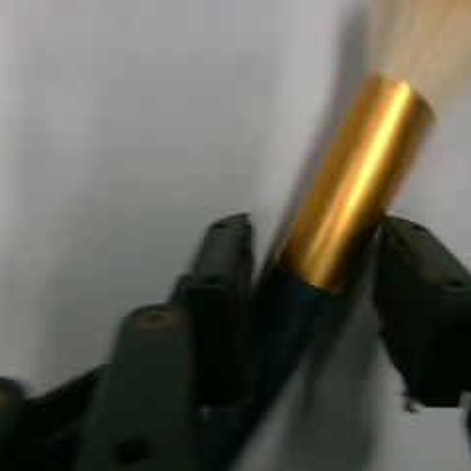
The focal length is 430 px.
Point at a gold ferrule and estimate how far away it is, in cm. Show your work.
Pixel: (369, 159)
Edges: (303, 280), (408, 85)
Size in pixels = √((408 - 303)² + (280 - 85)²) = 221 px
True size ≈ 4.8 cm
Depth = focal length × true size / size in pixels = 430 × 4.8 / 221 = 9.3 cm
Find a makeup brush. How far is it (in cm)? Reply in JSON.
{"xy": [436, 38], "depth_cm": 9.8}
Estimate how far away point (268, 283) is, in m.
0.099
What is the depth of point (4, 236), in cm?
11.5
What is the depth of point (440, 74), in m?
0.100
